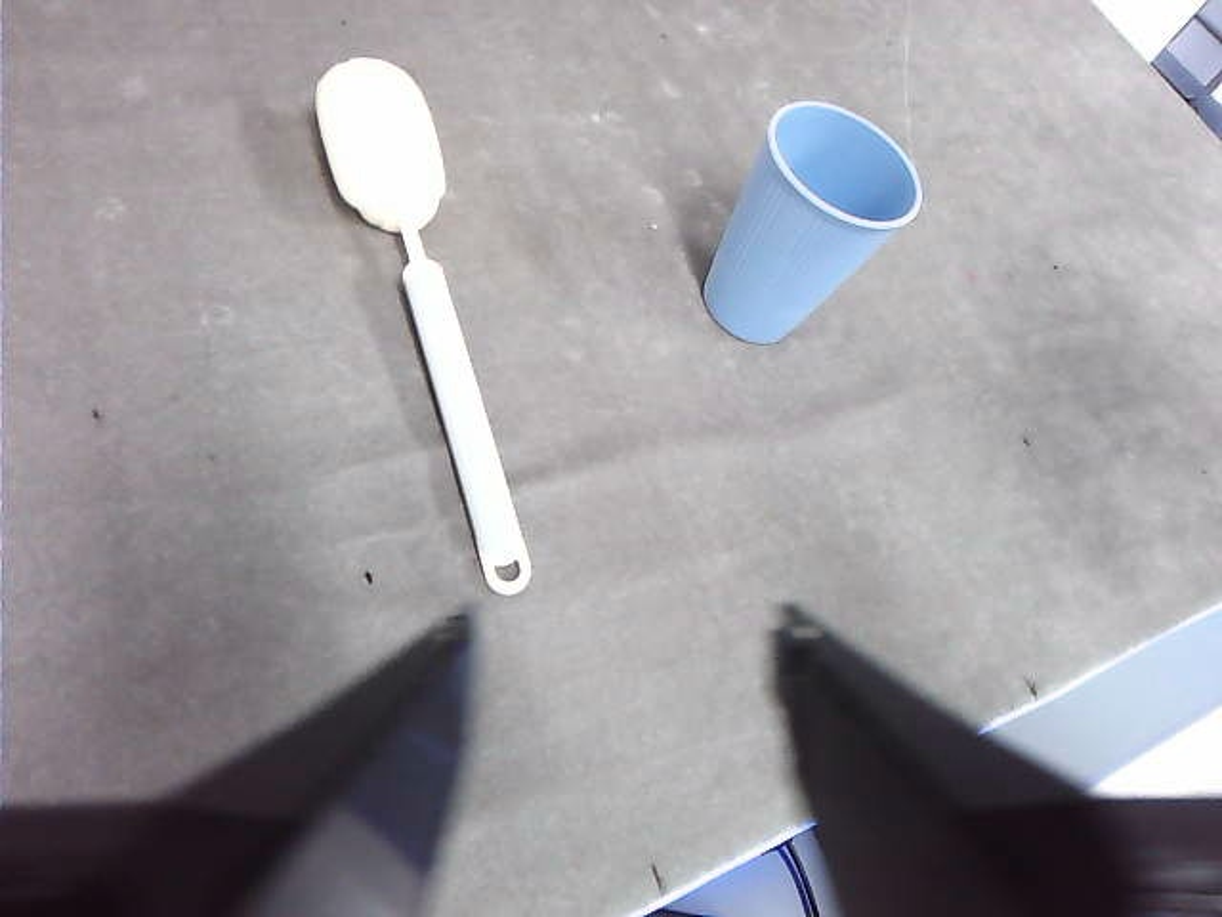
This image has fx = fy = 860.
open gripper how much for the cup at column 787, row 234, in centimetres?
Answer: 7.0
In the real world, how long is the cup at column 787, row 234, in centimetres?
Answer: 12.0
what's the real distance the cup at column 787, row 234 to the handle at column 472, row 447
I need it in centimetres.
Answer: 17.9
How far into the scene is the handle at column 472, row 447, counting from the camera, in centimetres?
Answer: 37.0
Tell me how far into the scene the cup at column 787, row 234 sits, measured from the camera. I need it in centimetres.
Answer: 40.9
